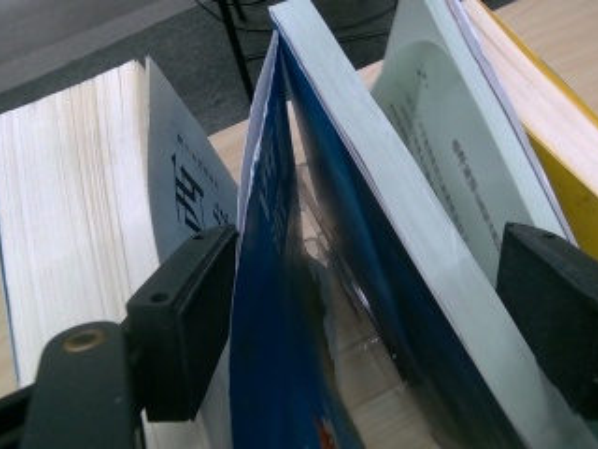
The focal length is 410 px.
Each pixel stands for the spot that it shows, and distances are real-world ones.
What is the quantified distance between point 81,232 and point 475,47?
12.2 cm

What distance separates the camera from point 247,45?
134.5 cm

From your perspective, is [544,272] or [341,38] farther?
[341,38]

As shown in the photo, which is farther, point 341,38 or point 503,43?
point 341,38

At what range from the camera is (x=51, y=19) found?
149.6 cm

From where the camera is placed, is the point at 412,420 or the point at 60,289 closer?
the point at 60,289

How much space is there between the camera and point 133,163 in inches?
4.46

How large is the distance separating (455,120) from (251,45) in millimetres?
1346

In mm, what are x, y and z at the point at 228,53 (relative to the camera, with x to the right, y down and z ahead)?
(-229, -564, 1358)

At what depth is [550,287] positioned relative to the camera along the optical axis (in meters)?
0.071

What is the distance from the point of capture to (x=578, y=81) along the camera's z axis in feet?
1.262

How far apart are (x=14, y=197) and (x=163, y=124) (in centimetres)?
4.4

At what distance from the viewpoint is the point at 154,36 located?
1.423 metres

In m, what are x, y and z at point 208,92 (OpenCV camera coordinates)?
(-0.284, -0.417, 1.307)

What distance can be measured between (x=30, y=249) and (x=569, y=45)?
499 millimetres

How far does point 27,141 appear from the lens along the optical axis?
12.2 centimetres

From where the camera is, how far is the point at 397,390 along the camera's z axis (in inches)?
11.84
